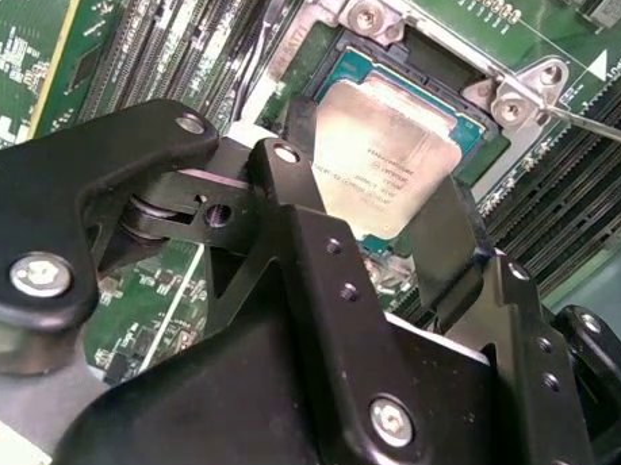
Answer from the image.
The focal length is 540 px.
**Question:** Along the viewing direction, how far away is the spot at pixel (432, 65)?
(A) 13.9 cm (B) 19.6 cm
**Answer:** A

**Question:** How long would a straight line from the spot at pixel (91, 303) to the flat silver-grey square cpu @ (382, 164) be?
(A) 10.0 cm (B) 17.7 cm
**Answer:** A

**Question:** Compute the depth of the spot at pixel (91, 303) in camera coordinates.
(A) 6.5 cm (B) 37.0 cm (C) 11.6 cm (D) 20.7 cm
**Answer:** A

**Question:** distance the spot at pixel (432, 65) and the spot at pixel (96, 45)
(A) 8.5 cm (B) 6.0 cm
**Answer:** A

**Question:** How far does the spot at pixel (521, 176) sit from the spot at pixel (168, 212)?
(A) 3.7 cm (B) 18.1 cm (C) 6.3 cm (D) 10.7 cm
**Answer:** D

